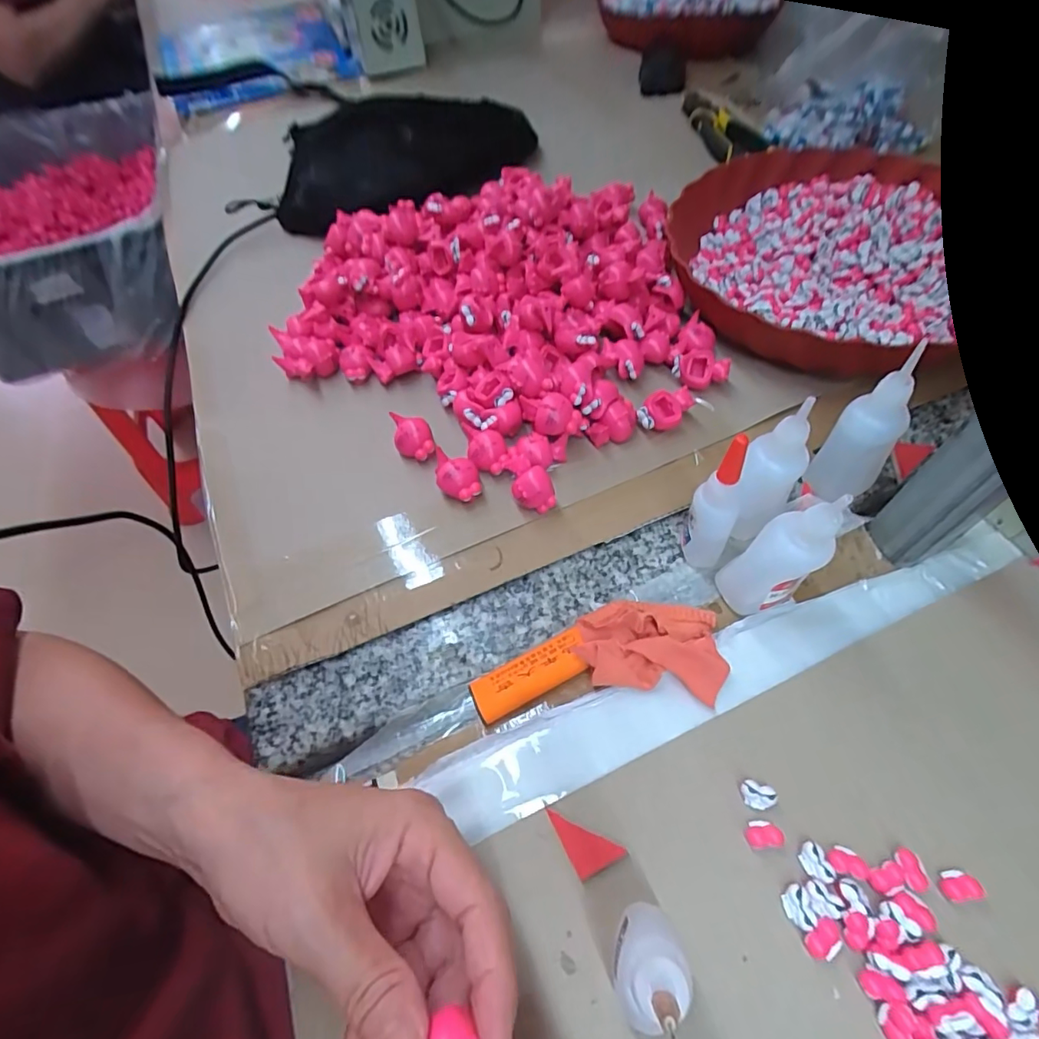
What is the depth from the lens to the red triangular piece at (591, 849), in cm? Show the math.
Edge pixels: (549, 808), (588, 880)
Actual size across the line of sight ≈ 3.5 cm
Size in pixels = √((588 - 549)² + (880 - 808)²) = 82 px
Focal length ≈ 530 px
Depth = focal length × actual size / size in pixels = 530 × 3.5 / 82 = 22.6 cm
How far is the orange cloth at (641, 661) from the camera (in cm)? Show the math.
Edge pixels: (579, 633), (728, 663)
Actual size across the line of sight ≈ 7.7 cm
Size in pixels = √((728 - 579)² + (663 - 633)²) = 152 px
Depth = focal length × actual size / size in pixels = 530 × 7.7 / 152 = 26.8 cm
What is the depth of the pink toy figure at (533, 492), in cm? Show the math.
Edge pixels: (523, 472), (547, 511)
Actual size across the line of sight ≈ 2.8 cm
Size in pixels = √((547 - 523)² + (511 - 472)²) = 46 px
Depth = focal length × actual size / size in pixels = 530 × 2.8 / 46 = 32.3 cm
